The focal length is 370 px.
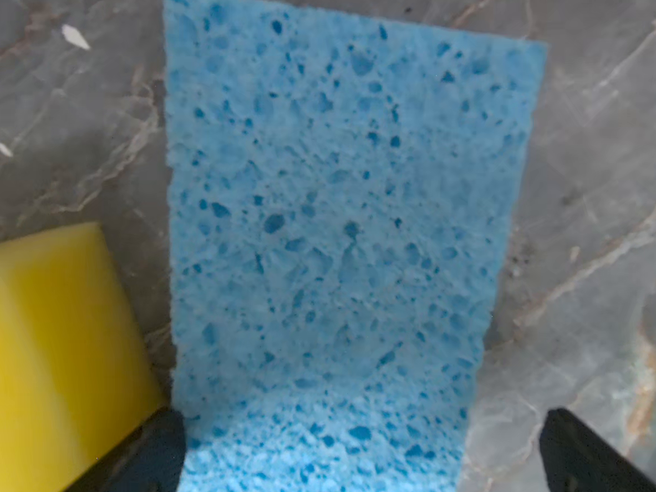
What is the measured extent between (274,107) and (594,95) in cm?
7.9

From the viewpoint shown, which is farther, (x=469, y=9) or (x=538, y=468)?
(x=538, y=468)

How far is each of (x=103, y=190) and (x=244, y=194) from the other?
4.4 centimetres

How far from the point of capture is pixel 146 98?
9.3cm

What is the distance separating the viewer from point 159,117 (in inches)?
3.69

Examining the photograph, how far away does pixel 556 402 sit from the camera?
0.373ft

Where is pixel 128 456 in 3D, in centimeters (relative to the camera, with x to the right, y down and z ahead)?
(-3.9, 3.9, 8.4)

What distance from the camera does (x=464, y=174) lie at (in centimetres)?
7.6

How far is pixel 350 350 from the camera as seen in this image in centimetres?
8.9

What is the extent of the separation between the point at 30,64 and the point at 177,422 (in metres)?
0.087

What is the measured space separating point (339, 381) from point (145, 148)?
7.2 cm

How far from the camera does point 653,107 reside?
0.278ft

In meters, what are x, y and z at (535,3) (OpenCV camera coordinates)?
(0.049, -0.054, 0.079)

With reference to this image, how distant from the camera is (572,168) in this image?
9.1cm

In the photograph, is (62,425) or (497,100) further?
(62,425)

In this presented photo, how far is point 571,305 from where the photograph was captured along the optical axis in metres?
0.103

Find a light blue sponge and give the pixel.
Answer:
(345, 201)

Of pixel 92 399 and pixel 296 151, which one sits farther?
pixel 92 399
